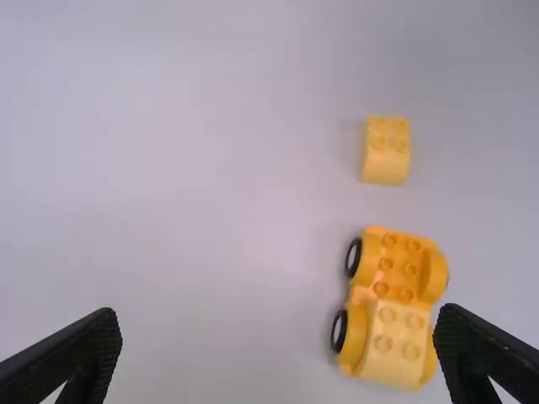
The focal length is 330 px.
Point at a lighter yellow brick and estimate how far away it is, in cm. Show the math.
Location: (394, 341)
Opposite edges: (388, 384), (400, 304)
Apparent size = sqrt((400 - 388)^2 + (384 - 304)^2) = 81 px
Actual size: about 4.5 cm
Distance = focal length * actual size / apparent size = 330 * 4.5 / 81 = 18.3 cm
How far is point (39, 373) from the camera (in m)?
0.064
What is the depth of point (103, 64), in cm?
27.3
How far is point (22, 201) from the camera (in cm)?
23.9
